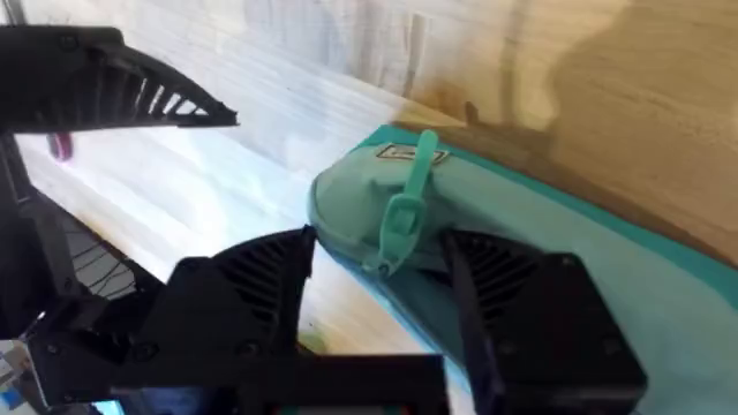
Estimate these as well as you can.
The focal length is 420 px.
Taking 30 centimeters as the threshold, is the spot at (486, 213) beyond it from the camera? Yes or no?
no
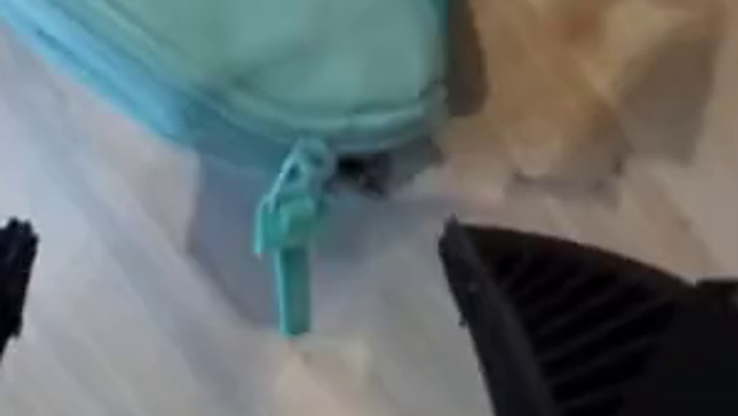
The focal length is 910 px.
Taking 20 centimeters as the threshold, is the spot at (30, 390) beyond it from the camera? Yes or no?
yes
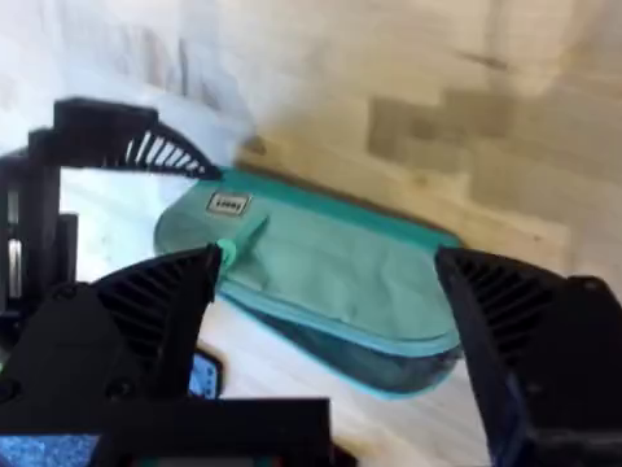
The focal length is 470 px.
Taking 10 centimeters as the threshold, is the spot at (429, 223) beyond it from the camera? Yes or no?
yes
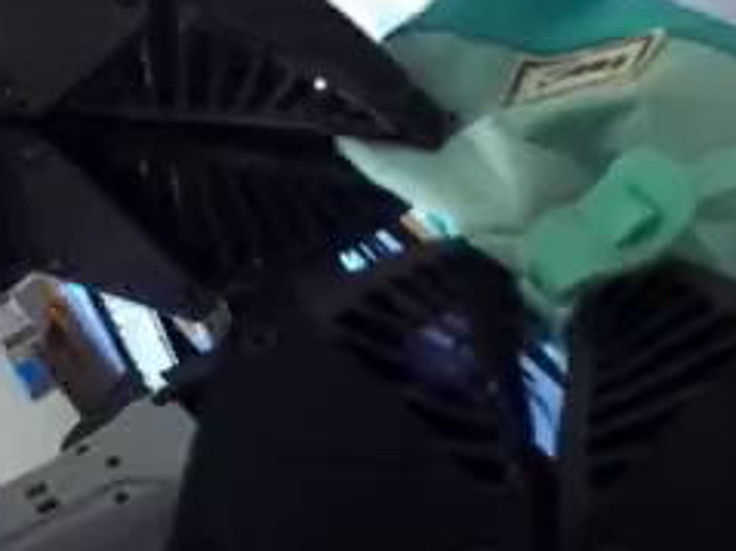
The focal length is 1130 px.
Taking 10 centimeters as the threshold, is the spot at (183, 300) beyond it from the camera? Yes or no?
yes
